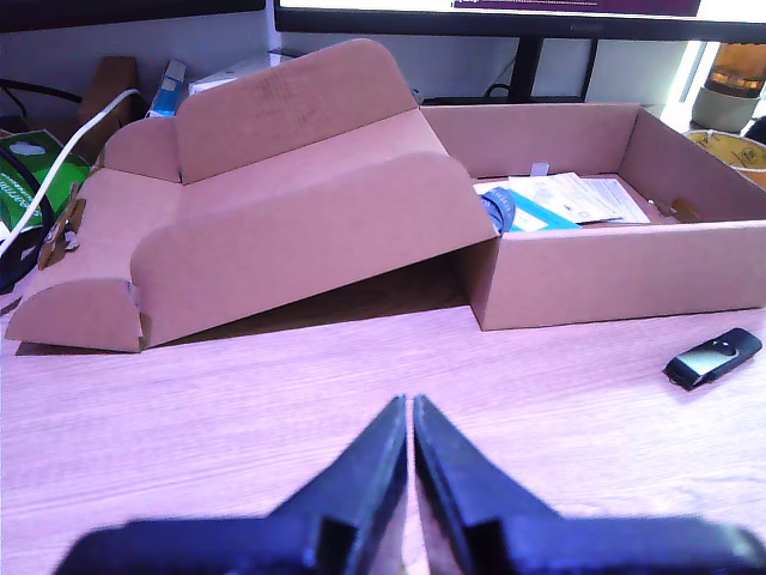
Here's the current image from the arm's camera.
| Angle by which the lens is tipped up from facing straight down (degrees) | 52 |
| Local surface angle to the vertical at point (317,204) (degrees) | 11 |
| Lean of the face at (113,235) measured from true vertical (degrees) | 77 |
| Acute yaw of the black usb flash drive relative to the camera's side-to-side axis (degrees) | 30 |
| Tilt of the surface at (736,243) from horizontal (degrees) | 88 |
